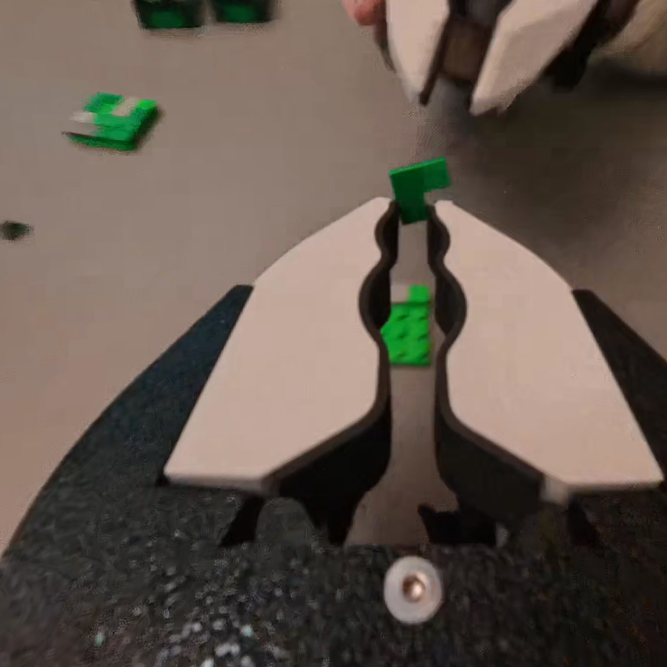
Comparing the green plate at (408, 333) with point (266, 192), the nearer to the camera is the green plate at (408, 333).
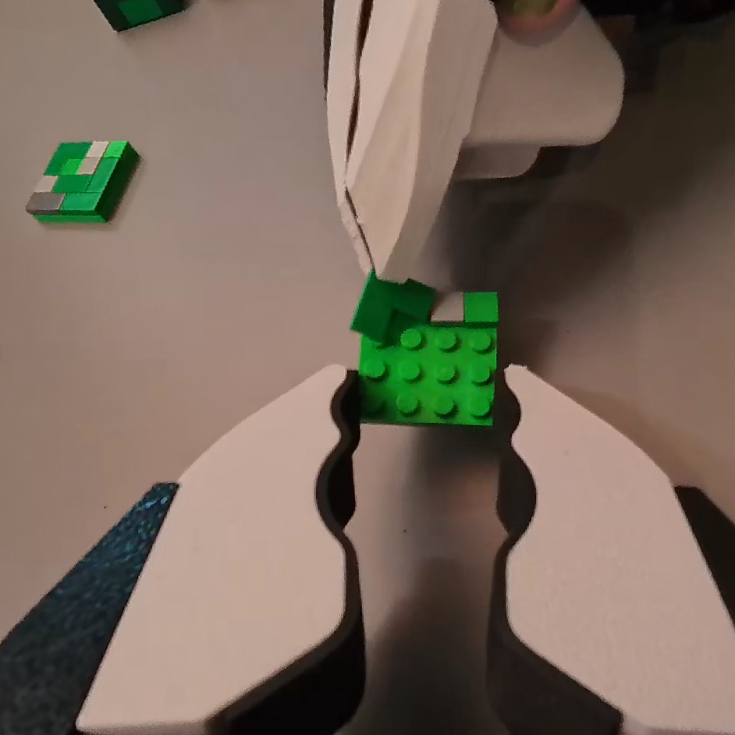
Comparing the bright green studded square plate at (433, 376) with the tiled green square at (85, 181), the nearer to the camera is the bright green studded square plate.
